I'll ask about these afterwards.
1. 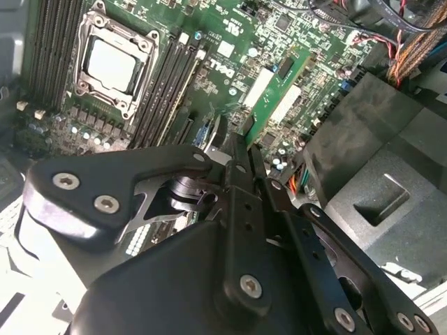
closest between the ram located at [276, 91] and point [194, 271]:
Point [194, 271].
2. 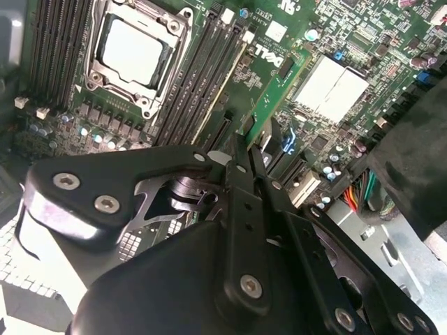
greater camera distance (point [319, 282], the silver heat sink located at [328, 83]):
The silver heat sink located at [328, 83].
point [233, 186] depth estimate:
10.7 centimeters.
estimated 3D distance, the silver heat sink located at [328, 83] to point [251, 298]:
20.2 centimeters.
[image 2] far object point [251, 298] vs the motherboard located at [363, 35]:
The motherboard located at [363, 35].
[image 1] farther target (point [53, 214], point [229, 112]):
Point [229, 112].
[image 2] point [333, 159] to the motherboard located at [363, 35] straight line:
10.9 centimeters.
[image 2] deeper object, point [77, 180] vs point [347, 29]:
Point [347, 29].
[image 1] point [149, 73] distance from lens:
28.4 centimeters.
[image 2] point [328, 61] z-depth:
21.6 centimeters.
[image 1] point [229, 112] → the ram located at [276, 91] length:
14.6 centimeters.
